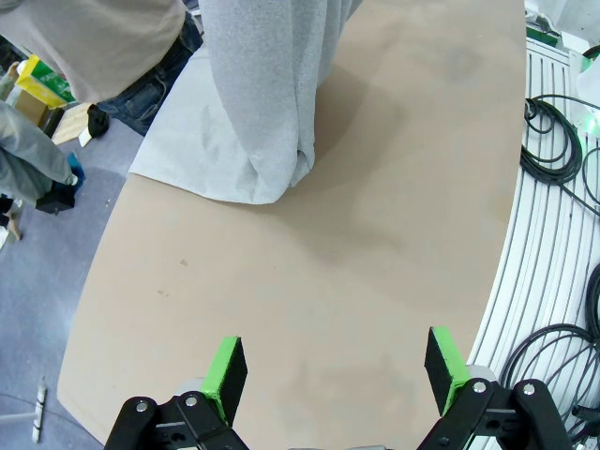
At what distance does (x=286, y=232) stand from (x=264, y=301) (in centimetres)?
9.5

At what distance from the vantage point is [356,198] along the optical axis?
43.9 centimetres

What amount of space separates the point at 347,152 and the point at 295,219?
0.12 m

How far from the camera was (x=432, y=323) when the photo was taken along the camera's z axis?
0.38 m

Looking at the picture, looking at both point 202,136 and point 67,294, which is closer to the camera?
point 202,136

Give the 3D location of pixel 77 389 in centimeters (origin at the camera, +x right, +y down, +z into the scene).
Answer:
(-39.5, 28.7, 46.6)

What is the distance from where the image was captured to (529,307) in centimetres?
47.1

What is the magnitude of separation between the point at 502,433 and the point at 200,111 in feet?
1.90

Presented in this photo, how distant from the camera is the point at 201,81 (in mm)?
556

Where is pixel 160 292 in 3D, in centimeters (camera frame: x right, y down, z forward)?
(-20.5, 9.4, 47.1)

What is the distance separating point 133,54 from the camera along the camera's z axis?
558 mm

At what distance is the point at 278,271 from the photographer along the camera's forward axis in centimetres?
43.9

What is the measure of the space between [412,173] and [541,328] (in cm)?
35.9

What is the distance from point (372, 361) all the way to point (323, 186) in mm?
236

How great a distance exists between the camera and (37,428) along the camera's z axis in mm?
1361

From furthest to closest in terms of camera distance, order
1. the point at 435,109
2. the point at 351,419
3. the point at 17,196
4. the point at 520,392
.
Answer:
the point at 17,196
the point at 435,109
the point at 351,419
the point at 520,392

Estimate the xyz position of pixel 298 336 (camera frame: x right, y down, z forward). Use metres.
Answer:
(0.000, 0.135, 0.412)

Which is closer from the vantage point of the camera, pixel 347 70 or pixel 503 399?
pixel 503 399

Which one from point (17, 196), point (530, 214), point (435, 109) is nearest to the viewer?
point (435, 109)

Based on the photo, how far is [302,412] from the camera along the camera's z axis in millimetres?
386

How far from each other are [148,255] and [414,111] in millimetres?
455

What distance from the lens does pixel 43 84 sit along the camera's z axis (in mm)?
1635

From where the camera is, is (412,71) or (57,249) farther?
(57,249)
